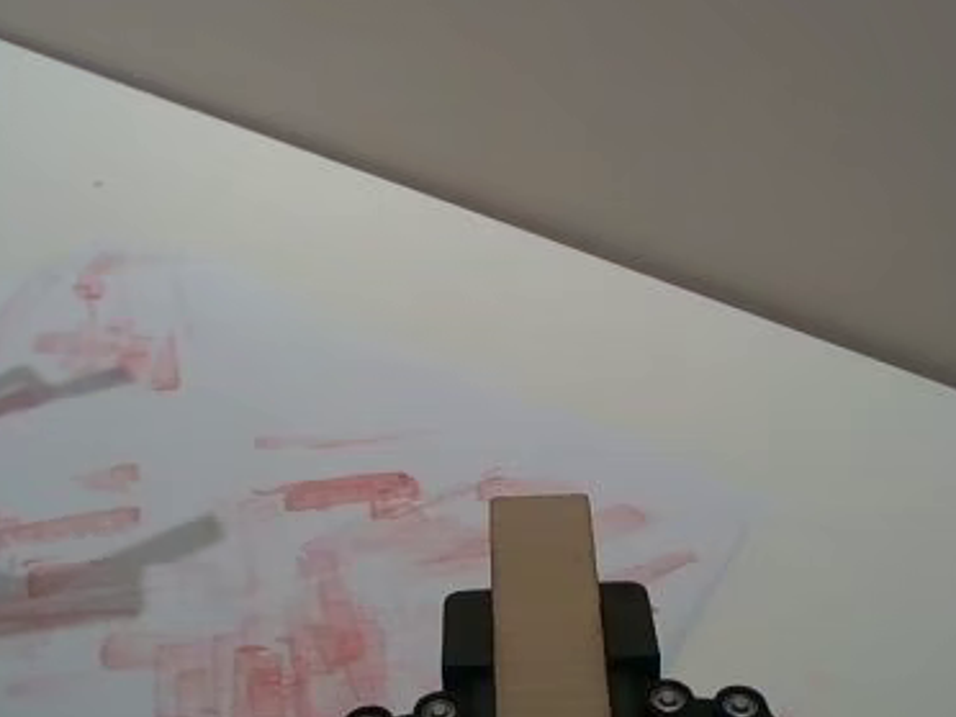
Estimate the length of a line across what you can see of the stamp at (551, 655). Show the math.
Real size ≈ 1.7 cm
Edge pixels: (492, 659), (605, 653)
Size in the image = √((605 - 492)² + (659 - 653)²) = 113 px
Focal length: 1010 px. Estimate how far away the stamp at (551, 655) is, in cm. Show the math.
Depth = focal length · real size / size in the image = 1010 · 1.7 / 113 = 15.2 cm
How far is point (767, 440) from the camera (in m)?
0.360
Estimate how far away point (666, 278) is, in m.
0.458
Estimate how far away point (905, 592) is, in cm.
30.9
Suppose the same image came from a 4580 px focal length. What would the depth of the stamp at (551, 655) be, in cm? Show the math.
Depth = focal length · real size / size in the image = 4580 · 1.7 / 113 = 68.9 cm
